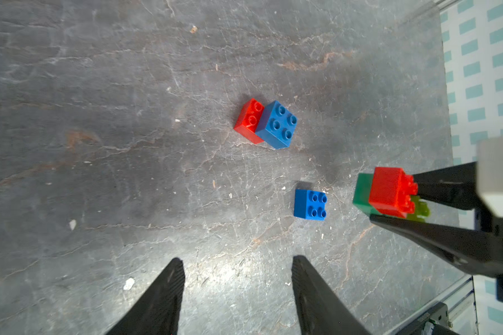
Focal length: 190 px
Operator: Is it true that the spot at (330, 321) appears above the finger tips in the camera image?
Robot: No.
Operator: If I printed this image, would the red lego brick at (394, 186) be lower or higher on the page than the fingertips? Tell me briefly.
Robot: The red lego brick at (394, 186) is higher in the image.
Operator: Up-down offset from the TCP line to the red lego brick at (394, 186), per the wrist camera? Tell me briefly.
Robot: 0.3 cm up.
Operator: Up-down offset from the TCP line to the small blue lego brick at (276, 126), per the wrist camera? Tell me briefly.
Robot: 3.7 cm up.
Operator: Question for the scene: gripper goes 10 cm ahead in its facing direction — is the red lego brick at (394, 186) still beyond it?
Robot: no
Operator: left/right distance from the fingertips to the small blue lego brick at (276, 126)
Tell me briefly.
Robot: Something like 3.9 cm right.
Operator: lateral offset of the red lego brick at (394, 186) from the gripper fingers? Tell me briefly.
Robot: Approximately 12.9 cm right.
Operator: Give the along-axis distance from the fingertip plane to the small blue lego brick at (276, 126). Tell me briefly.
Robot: 11.0 cm forward.
